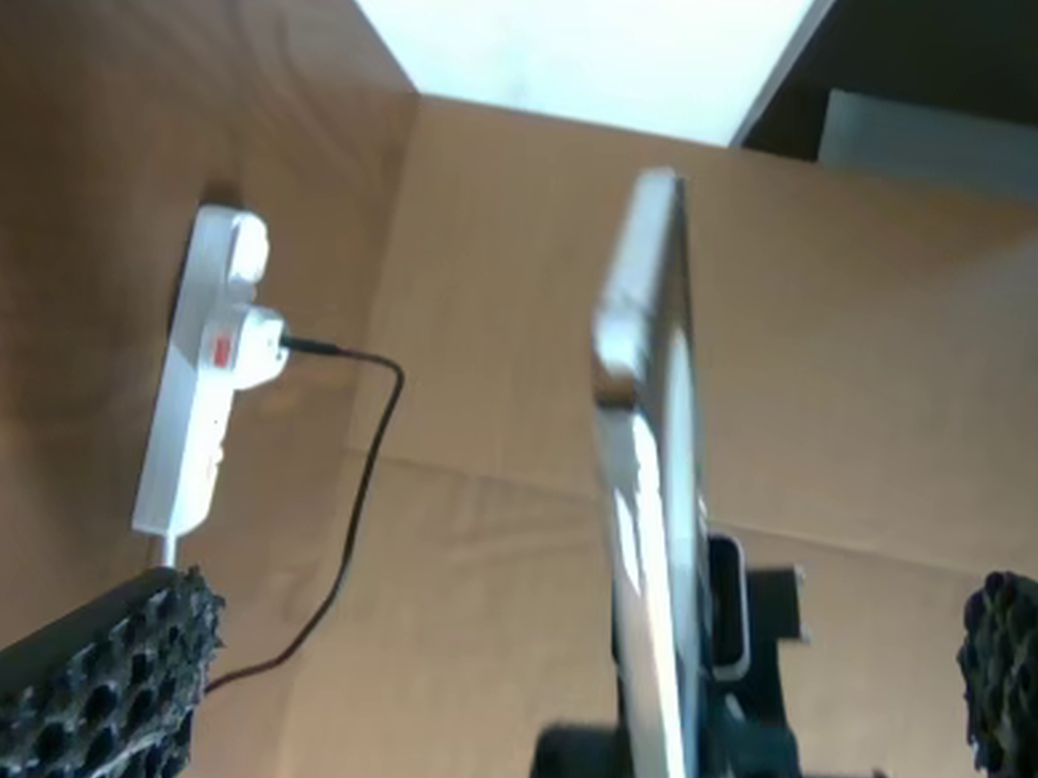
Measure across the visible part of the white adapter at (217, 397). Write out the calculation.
Physical size ≈ 20.5 cm
Endpoints: (191, 529), (254, 215)
Apparent size = √((254 - 191)² + (529 - 215)²) = 320 px
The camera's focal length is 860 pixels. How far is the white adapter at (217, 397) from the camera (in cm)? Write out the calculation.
Depth = focal length · physical size / apparent size = 860 · 20.5 / 320 = 55.1 cm
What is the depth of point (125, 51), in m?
0.42
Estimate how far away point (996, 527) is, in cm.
90.5
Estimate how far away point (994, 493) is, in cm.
90.7
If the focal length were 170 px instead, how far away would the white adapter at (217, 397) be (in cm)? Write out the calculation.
Depth = focal length · physical size / apparent size = 170 · 20.5 / 320 = 10.9 cm
